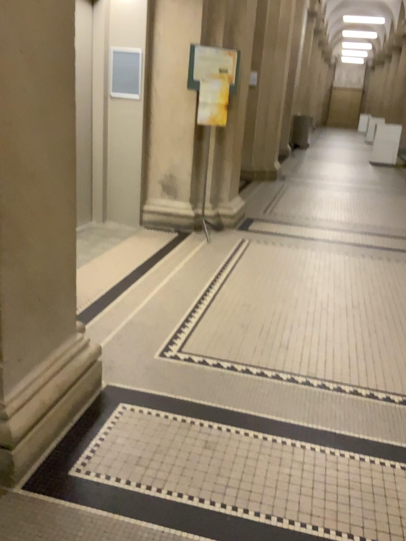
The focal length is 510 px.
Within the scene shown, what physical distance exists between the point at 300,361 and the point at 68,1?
2.08 metres

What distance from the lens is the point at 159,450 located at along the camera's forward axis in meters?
2.08

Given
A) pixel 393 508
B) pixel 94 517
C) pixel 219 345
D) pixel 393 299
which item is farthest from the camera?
pixel 393 299

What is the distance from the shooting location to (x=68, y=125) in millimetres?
2005

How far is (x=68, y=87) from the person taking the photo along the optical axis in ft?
6.40

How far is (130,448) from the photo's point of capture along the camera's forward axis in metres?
2.08

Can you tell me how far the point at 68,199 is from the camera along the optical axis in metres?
2.10

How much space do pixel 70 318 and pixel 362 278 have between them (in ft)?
8.98

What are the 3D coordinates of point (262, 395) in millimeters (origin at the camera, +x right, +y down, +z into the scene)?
(290, 611, 2515)

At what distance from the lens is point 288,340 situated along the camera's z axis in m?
3.10

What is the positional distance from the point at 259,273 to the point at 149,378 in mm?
1845

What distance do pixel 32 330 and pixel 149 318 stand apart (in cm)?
131

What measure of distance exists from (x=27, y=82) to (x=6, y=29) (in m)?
0.19

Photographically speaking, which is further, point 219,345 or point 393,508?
point 219,345

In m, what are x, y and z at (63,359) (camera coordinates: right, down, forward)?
(-0.60, 0.38, 2.20)

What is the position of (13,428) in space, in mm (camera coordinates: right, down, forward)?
(-671, 560, 1831)

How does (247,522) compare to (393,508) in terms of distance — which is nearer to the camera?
(247,522)

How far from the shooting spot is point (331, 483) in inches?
77.4

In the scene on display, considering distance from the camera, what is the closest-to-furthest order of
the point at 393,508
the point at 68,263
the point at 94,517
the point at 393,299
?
the point at 94,517, the point at 393,508, the point at 68,263, the point at 393,299

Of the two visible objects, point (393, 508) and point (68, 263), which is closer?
point (393, 508)

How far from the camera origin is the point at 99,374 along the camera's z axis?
2.52 metres

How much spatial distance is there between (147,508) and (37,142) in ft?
4.39

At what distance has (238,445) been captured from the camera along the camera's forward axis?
84.4 inches
